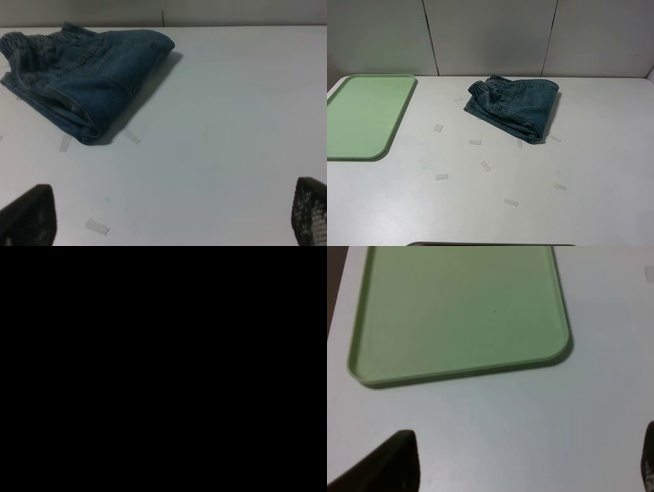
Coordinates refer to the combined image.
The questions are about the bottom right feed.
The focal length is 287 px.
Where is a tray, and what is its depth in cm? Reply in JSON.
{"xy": [455, 300], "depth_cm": 30.3}
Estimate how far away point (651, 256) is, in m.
0.30
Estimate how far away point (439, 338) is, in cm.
28.5
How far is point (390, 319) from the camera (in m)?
0.30
